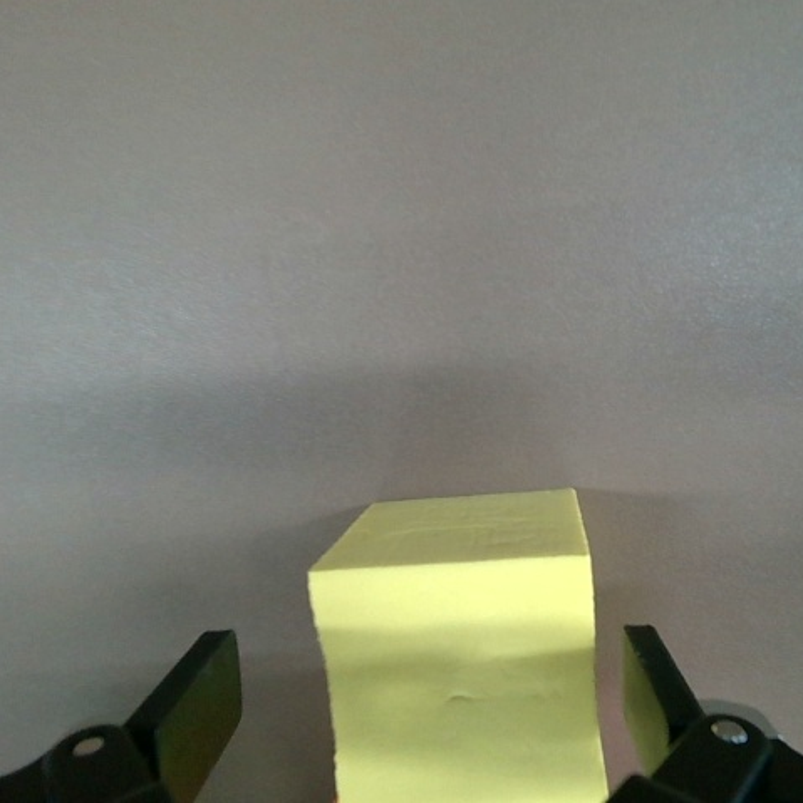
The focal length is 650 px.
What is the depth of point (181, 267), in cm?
20.0
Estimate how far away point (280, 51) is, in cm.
18.9
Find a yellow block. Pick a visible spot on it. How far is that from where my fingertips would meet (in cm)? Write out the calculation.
Where the fingertips would meet: at (430, 639), depth: about 16.4 cm
Yellow block: at (453, 602), depth: about 13.5 cm
Ahead = object depth - fingertip depth = 13.5 - 16.4 = -2.9 cm
Right of the fingertips: about 0.7 cm
Down from the fingertips: about -1.8 cm
Distance = sqrt(ahead^2 + right^2 + down^2) = sqrt((-2.9)^2 + 0.7^2 + (-1.8)^2) = 3.5 cm
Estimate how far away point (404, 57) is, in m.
0.186
